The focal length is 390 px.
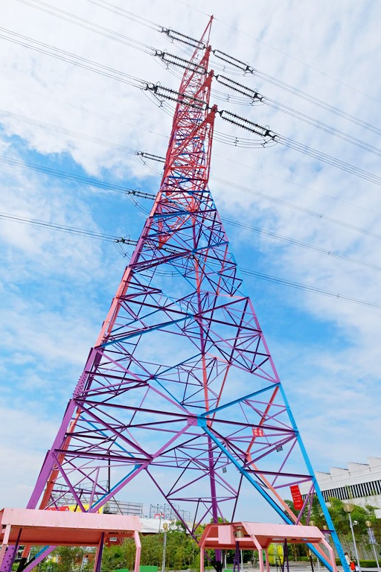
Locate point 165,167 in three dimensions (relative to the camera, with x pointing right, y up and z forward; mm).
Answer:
(-1346, 6370, 21173)

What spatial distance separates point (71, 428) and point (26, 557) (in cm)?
340

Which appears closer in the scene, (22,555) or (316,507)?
(22,555)

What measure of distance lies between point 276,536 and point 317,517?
4373 cm

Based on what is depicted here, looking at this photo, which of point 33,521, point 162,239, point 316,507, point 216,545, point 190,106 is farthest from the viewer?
point 316,507

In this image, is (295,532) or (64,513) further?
(295,532)

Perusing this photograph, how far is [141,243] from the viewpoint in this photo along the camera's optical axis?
1695 centimetres

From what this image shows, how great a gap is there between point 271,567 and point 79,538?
147 feet

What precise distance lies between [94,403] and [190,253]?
8.06 metres

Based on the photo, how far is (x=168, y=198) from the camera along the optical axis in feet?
64.3

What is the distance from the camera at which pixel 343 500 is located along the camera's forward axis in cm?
6072

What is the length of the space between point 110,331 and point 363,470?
200 feet

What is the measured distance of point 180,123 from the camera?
2346 cm

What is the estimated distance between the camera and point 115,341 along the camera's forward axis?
13889 millimetres

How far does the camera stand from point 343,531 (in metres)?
42.9

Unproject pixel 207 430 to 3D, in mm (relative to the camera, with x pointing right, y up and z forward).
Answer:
(531, -4604, 12264)

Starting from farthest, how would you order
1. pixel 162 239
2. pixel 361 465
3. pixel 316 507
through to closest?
pixel 361 465 > pixel 316 507 > pixel 162 239

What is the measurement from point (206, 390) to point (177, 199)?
9547 millimetres

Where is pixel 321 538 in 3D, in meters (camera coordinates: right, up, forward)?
(3.10, -5.97, 8.94)

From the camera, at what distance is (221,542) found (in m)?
9.52

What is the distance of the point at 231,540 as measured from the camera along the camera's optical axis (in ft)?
29.3

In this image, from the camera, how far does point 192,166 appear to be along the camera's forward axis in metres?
21.4
